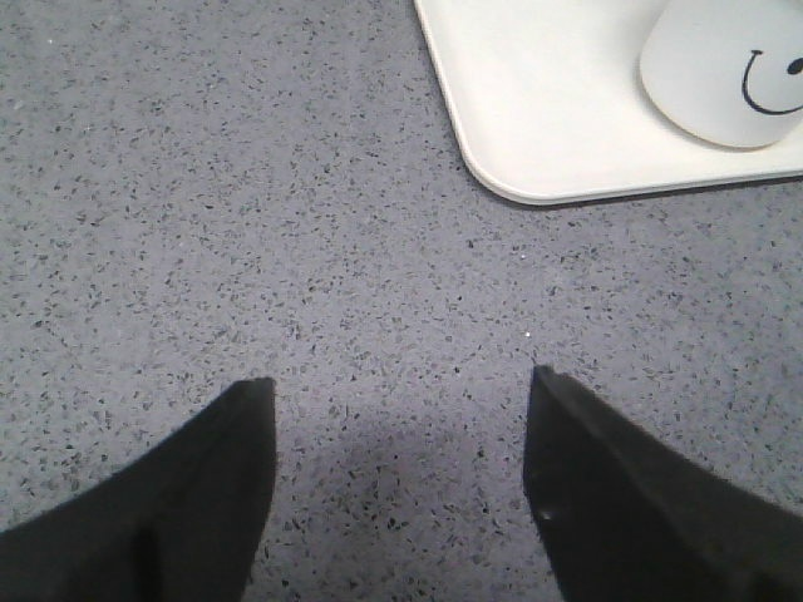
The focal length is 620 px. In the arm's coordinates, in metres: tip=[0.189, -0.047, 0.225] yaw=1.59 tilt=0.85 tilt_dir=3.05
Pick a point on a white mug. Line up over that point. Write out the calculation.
White mug: at (720, 63)
Spot straight below the gripper: (350, 521)
Error right in the picture: about 0.155 m
Error up in the picture: about 0.195 m
Picture right, in the arm's axes = (cos(yaw), sin(yaw)) = (cos(1.59), sin(1.59)) = (-0.019, 1.000)
Picture up, in the arm's axes = (-sin(yaw), cos(yaw)) = (-1.000, -0.019)
Move = error right * picture right + error up * picture up = 0.155 * (-0.019, 1.000) + 0.195 * (-1.000, -0.019) = (-0.198, 0.151) m
New position = tip + move = (0.189, -0.047) + (-0.198, 0.151) = (-0.009, 0.104) m
Length of the move = sqrt((-0.198)^2 + 0.151^2) = 0.249 m
Lined up before moving (within 0.02 m)? 0.249 >= 0.02, so no
